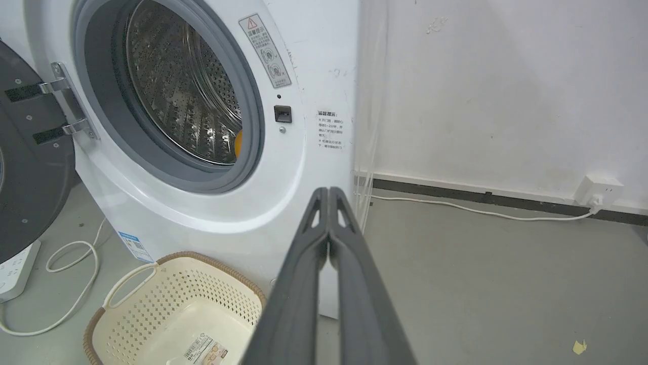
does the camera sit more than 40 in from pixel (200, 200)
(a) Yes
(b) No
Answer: (b) No
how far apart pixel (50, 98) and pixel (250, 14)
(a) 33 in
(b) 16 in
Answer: (b) 16 in
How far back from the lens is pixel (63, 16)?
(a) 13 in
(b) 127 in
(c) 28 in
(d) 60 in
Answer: (a) 13 in
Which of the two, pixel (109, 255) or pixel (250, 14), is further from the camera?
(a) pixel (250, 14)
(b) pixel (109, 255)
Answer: (b) pixel (109, 255)
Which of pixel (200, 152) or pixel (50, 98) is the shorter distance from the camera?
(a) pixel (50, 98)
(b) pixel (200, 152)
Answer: (a) pixel (50, 98)
